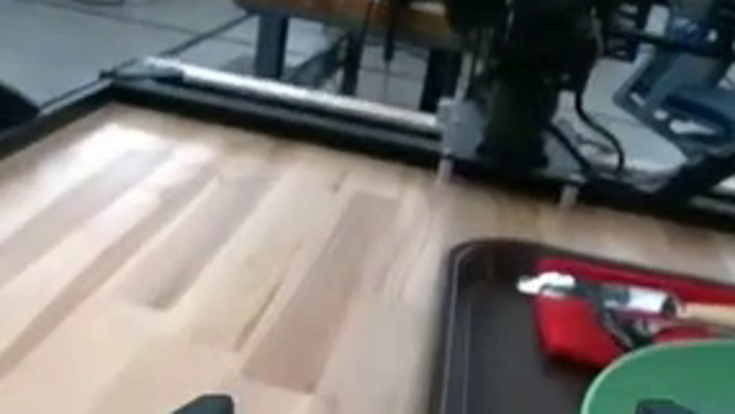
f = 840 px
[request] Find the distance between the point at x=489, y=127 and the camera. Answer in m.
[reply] 0.747 metres.
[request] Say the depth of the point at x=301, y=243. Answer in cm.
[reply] 55.5 centimetres.
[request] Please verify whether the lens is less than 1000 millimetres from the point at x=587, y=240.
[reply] Yes.
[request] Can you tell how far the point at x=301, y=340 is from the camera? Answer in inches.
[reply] 17.2 inches.
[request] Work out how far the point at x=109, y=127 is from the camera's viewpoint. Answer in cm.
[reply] 70.8 centimetres.
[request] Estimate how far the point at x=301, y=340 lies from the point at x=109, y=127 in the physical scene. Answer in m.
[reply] 0.353 metres.
